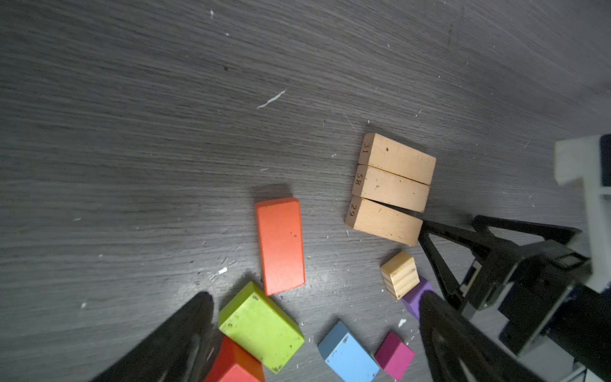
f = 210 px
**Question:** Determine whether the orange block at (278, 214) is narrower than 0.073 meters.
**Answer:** Yes.

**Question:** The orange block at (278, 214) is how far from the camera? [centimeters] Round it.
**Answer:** 14

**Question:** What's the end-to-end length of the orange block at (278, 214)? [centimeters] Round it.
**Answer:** 6

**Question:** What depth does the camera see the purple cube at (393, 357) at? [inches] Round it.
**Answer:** 8

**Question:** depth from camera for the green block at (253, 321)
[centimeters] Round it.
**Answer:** 15

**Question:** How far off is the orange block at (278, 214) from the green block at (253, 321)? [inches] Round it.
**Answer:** 3

